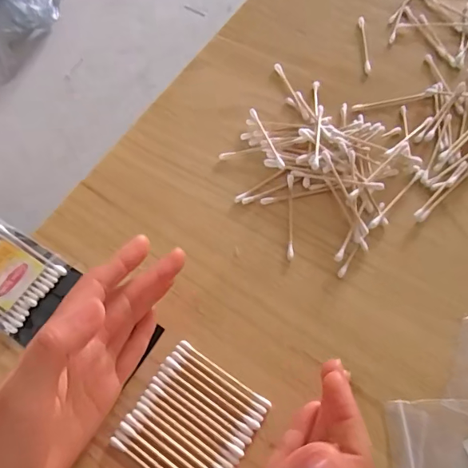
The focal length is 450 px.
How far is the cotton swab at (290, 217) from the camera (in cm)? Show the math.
Opposite edges: (290, 173), (289, 261)
Physical size: about 6.3 cm
Apparent size = sqrt((290 - 289)^2 + (261 - 173)^2) = 88 px
Distance from the camera = focal length * physical size / apparent size = 450 * 6.3 / 88 = 32.2 cm
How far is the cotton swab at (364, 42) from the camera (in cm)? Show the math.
Opposite edges: (360, 16), (368, 76)
Physical size: about 5.3 cm
Apparent size = sqrt((368 - 360)^2 + (76 - 16)^2) = 61 px
Distance from the camera = focal length * physical size / apparent size = 450 * 5.3 / 61 = 39.1 cm
